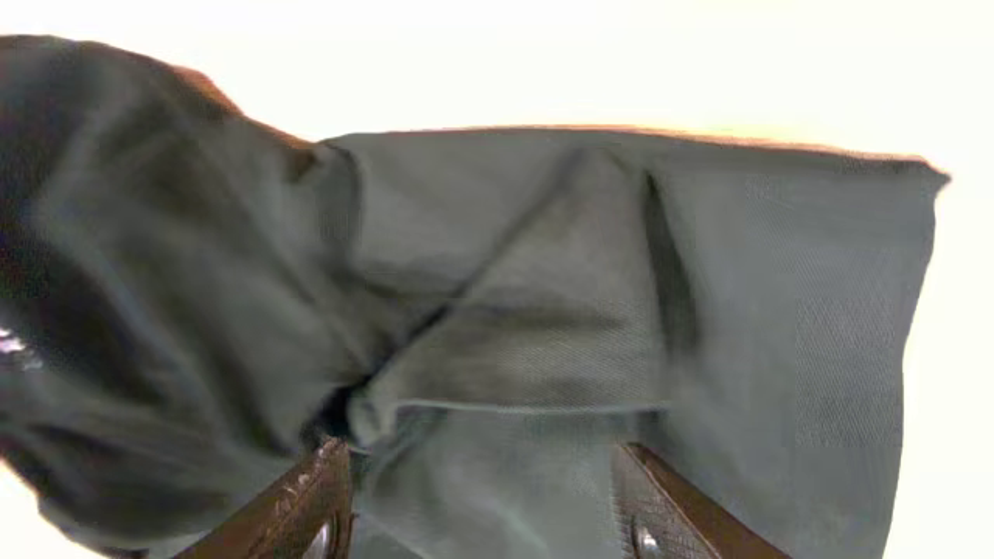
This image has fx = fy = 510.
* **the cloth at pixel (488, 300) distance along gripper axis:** 0.081 metres
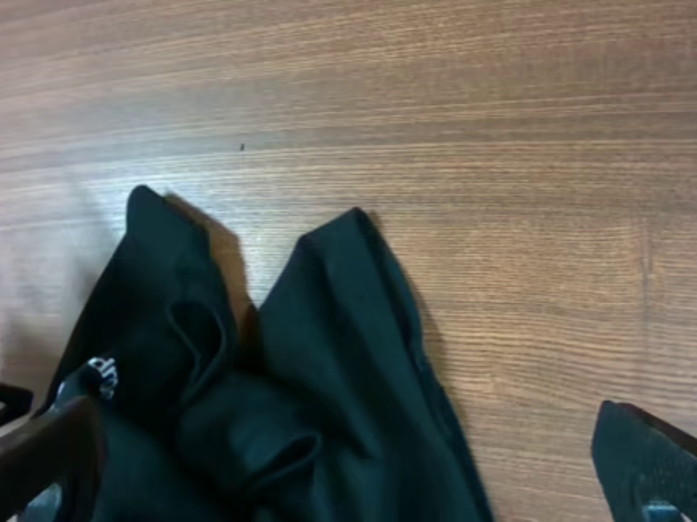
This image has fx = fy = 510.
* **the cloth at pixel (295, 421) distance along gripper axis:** 0.158 metres
